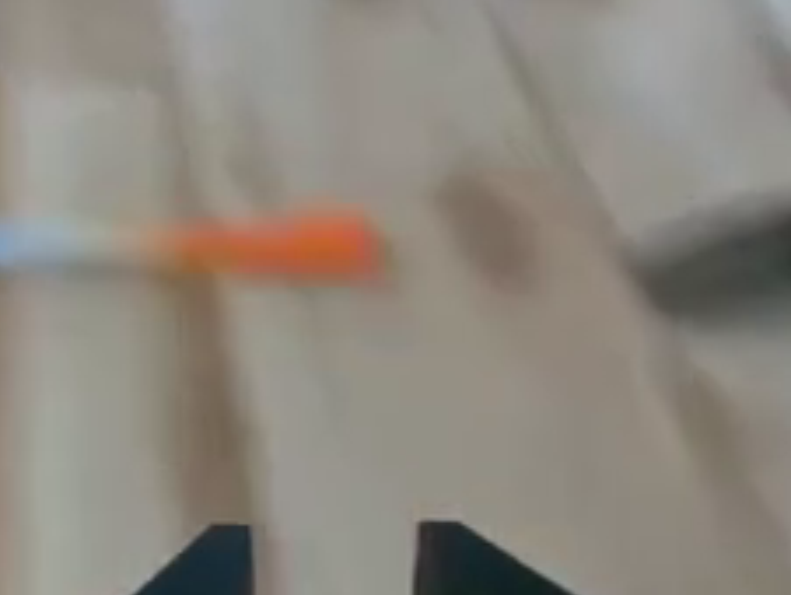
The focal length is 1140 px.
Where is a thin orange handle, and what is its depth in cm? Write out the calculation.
Pixel: (320, 243)
Edges: (155, 245), (383, 245)
Span in the image = 383 - 155 = 228 px
Real span ~ 5.0 cm
Depth = focal length * real span / span in the image = 1140 * 5.0 / 228 = 25.0 cm
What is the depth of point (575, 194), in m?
0.271
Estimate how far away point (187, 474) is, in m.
0.206
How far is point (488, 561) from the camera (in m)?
0.094
